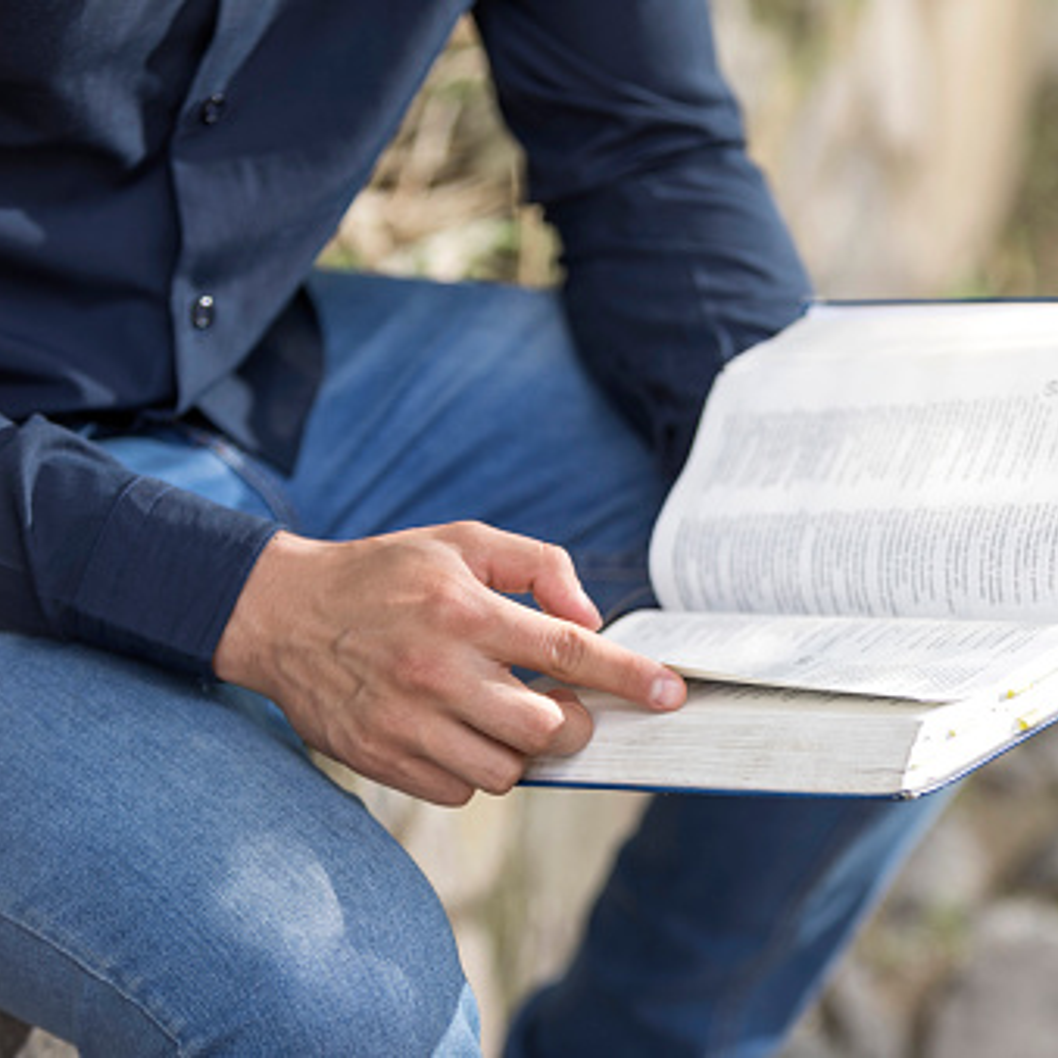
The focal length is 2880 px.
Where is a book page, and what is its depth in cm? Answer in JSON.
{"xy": [919, 482], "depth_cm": 115.5}
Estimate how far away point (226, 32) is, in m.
1.19
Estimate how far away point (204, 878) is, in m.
1.03
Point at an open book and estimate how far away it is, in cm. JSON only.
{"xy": [922, 538], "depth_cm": 113.0}
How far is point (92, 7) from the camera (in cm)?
113.7
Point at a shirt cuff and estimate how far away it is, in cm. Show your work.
Location: (166, 575)
Edges: (104, 647), (226, 510)
Apparent size = √((226 - 104)² + (647 - 510)²) = 183 px
True size ≈ 6.9 cm
Distance = focal length · true size / apparent size = 2880 · 6.9 / 183 = 108.6 cm
